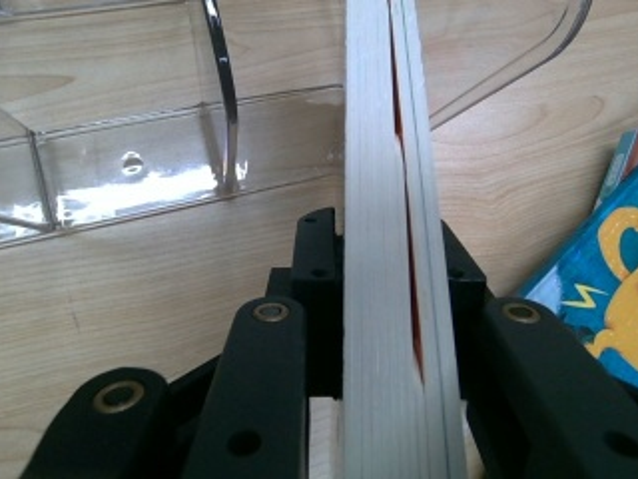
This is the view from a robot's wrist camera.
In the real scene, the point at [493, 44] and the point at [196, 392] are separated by 25.6 cm, point to point.
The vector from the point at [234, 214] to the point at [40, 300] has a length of 9.5 cm.
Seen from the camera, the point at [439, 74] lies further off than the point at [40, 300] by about 4.4 cm.
